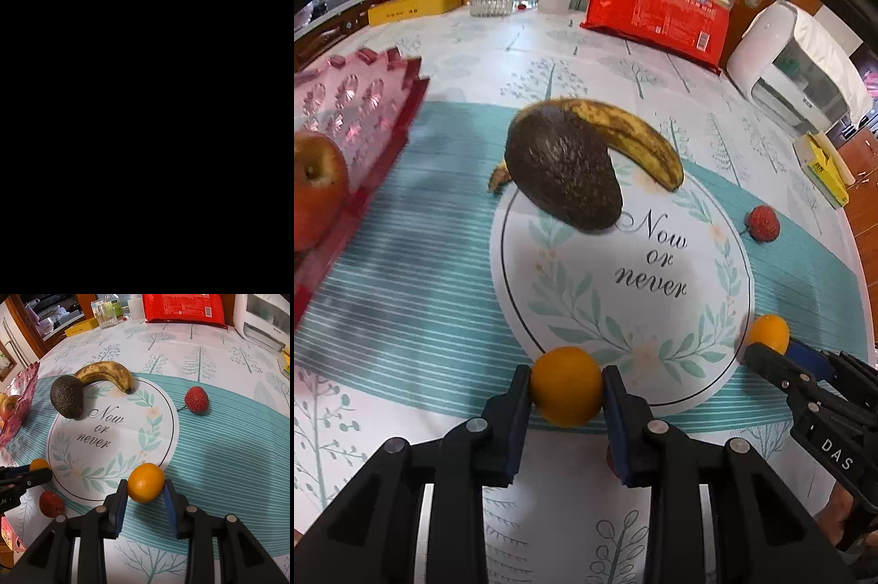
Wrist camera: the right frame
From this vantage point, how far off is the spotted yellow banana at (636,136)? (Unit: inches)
7.2 inches

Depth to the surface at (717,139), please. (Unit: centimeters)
27.2 centimeters

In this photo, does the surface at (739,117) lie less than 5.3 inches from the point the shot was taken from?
no

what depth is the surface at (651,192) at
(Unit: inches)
7.8 inches

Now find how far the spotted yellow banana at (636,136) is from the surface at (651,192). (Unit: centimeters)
4.5 centimeters

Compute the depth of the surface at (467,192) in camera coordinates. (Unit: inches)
6.1 inches

